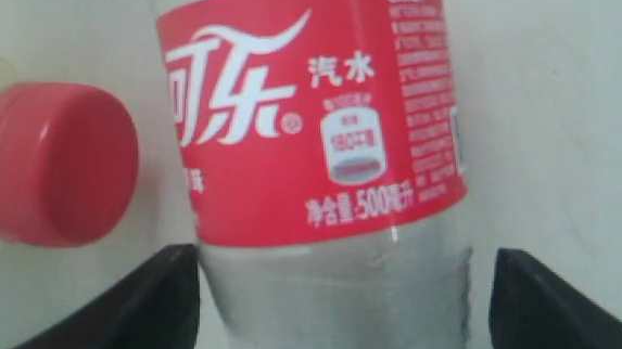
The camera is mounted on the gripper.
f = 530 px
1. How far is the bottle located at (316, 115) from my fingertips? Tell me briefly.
About 2.0 inches.
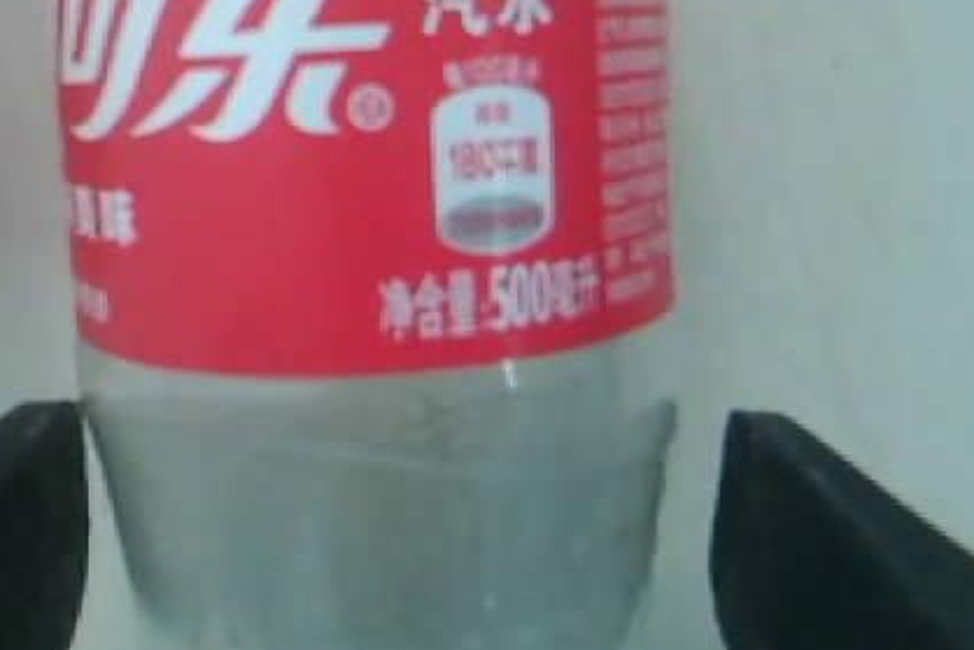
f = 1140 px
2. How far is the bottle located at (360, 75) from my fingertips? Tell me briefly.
About 2.1 inches.
